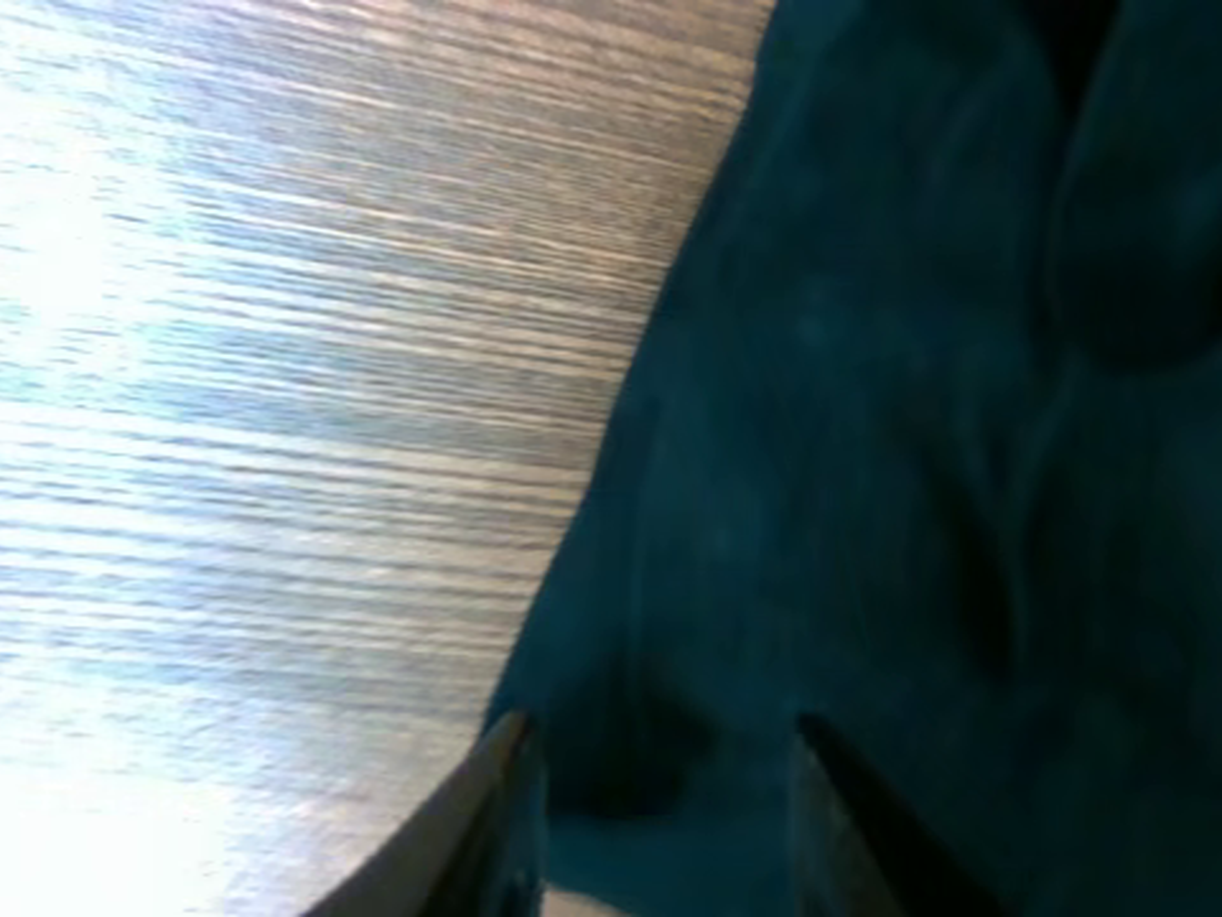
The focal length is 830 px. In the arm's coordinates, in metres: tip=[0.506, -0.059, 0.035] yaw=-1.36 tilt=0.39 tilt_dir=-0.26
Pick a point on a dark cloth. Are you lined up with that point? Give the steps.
Dark cloth: pixel (1032, 510)
Going straight down, the gripper lands at: (624, 645)
Offset right in the picture ≈ 0.072 m
Offset up in the picture ≈ 0.019 m
Picture right, in the arm's axes = (cos(yaw), sin(yaw)) = (cos(-1.36), sin(-1.36)) = (0.209, -0.978)
Picture up, in the arm's axes = (-sin(yaw), cos(yaw)) = (0.978, 0.209)
Move = offset right · picture right + offset up · picture up = 0.072 · (0.209, -0.978) + 0.019 · (0.978, 0.209) = (0.034, -0.066) m
New position = tip + move = (0.506, -0.059) + (0.034, -0.066) = (0.540, -0.125) m
Length of the move = √(0.034² + (-0.066)²) = 0.074 m
Lined up (within 0.02 m)? 0.074 ≥ 0.02, so no
